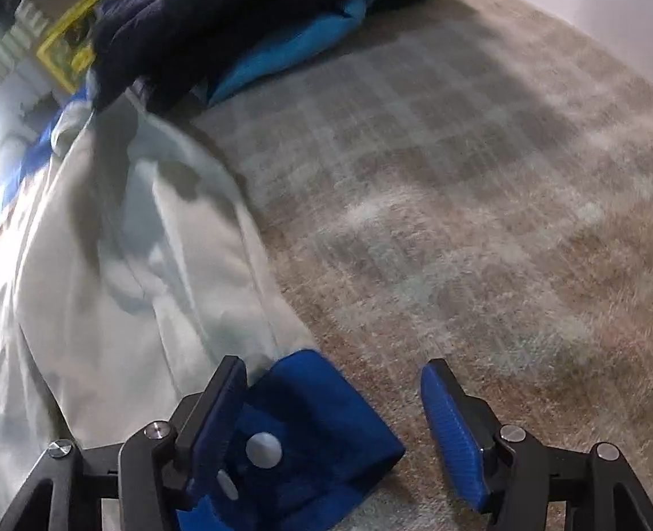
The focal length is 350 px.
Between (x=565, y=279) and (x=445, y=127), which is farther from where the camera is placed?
(x=445, y=127)

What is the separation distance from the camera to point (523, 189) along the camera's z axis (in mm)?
156

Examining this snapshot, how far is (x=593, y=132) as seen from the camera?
0.161 meters

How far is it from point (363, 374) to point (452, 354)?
0.119 ft

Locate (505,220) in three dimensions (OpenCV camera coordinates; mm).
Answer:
(85, -21, 150)

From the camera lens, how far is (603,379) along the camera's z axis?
3.96 inches

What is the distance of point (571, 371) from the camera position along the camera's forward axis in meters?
0.107

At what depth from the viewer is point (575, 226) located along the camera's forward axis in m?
0.137

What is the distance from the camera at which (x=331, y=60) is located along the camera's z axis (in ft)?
0.871

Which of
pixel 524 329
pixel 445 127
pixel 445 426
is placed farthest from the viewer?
pixel 445 127

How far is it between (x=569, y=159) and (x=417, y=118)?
0.097 meters

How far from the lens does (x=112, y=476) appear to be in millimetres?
60

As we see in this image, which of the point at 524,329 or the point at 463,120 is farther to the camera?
the point at 463,120

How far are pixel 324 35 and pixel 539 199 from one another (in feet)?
0.703

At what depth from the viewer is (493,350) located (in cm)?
12.3

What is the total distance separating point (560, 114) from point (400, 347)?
0.182 m

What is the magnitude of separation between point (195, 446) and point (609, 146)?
24.7cm

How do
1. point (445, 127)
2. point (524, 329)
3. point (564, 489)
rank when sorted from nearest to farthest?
point (564, 489) → point (524, 329) → point (445, 127)

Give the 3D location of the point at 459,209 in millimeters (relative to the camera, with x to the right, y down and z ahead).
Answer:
(64, -27, 160)

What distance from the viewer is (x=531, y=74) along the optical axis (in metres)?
0.201

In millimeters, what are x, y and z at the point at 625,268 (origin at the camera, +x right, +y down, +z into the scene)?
(136, 2, 117)

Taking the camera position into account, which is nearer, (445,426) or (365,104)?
(445,426)

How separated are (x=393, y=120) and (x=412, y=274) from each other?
10.9 cm
